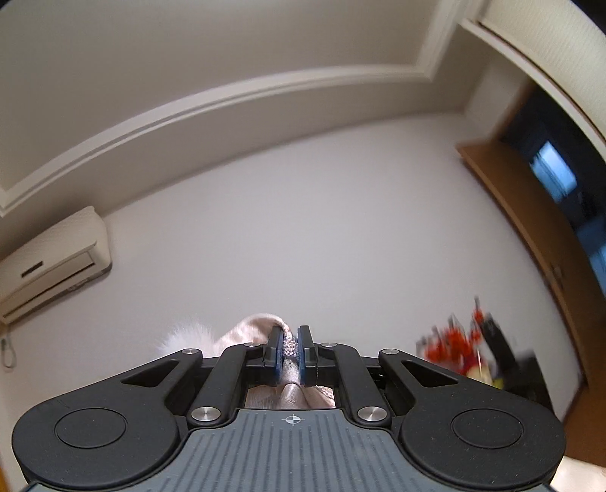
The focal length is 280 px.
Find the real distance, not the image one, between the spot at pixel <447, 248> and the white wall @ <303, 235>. 0.77 metres
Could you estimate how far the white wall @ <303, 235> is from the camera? 1.29 metres
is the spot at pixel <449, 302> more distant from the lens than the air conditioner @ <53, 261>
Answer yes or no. yes
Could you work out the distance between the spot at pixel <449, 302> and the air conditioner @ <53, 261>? 1.84 metres
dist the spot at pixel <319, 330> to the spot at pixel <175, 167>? 1.07 metres
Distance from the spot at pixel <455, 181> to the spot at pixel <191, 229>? 1.64 metres
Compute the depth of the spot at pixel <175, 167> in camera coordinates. 1.34 metres
